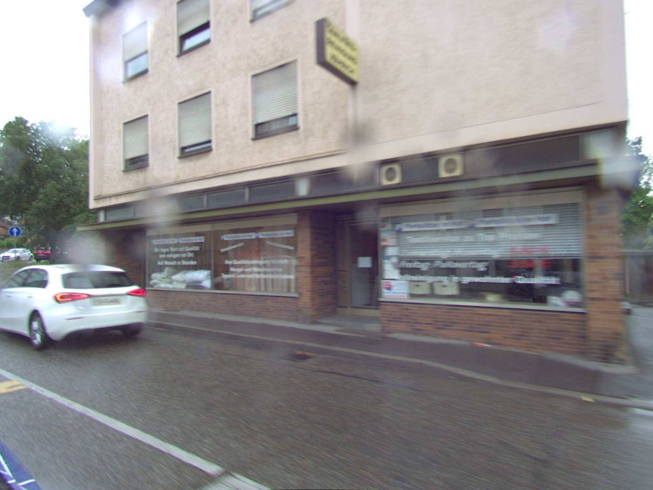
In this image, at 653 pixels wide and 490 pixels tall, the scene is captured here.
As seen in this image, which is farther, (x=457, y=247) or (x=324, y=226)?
(x=324, y=226)

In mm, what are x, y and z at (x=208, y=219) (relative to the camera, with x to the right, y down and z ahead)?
(-3032, -624, 10344)

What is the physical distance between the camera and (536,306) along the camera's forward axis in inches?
246

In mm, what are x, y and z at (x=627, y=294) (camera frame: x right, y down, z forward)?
(3976, 631, 5489)

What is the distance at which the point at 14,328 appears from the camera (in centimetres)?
721

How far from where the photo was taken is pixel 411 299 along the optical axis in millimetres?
7344

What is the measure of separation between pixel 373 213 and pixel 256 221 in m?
2.75

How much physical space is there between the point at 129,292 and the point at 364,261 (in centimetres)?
540

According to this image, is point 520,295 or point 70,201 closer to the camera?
point 520,295

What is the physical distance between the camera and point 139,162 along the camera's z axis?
39.5ft

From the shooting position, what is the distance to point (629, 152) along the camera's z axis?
5.11 m

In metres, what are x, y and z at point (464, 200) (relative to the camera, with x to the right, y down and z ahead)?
(2.30, -0.73, 6.85)

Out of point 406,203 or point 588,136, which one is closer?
point 588,136

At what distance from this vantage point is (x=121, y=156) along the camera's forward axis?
12.4 m

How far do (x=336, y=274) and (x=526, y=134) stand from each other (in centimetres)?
460

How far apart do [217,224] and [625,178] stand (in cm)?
823

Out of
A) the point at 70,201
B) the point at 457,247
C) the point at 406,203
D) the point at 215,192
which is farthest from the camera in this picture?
the point at 70,201

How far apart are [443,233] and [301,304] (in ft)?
11.1

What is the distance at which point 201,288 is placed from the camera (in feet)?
34.3

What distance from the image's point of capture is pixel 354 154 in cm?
761

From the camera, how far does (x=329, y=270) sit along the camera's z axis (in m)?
8.86

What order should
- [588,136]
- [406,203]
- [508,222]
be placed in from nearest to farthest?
[588,136]
[508,222]
[406,203]

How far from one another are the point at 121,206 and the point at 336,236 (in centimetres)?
725
